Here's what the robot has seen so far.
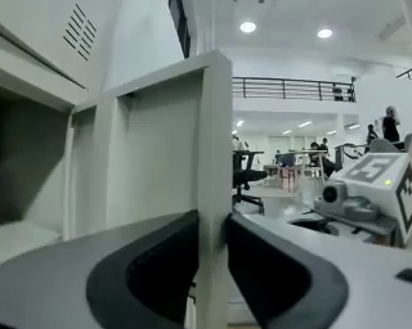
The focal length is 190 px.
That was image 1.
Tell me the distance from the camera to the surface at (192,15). about 4254mm
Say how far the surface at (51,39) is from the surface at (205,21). about 6263mm
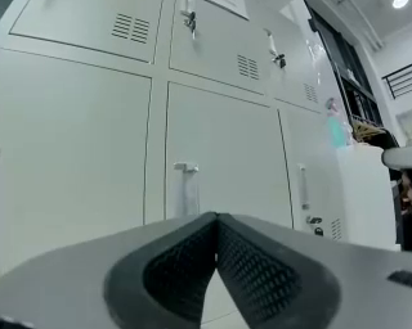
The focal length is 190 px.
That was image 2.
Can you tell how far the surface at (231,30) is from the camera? about 435mm
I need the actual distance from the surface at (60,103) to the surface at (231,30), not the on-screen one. about 442mm
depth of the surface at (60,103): about 235mm
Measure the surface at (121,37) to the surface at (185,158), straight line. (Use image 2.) about 251mm
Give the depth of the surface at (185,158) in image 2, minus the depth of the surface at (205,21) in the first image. -4511mm
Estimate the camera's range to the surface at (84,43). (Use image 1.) about 227mm
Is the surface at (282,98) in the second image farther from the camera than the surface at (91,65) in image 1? yes
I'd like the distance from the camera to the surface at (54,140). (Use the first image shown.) about 261mm
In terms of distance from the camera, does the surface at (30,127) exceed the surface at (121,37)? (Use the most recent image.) no
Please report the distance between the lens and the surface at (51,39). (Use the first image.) about 166mm
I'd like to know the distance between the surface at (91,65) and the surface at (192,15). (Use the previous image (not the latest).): about 5535mm
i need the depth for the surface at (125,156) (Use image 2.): about 279mm
